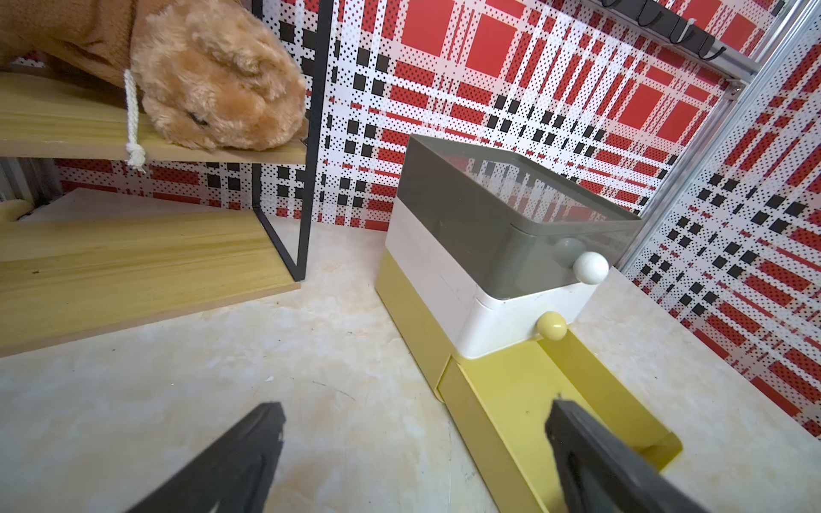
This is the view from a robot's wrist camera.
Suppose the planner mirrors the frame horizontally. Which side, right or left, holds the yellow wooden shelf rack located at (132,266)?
right

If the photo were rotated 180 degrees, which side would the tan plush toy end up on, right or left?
right

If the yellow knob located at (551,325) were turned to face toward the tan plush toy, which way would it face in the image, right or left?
left

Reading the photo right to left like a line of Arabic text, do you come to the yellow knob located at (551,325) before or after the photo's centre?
before

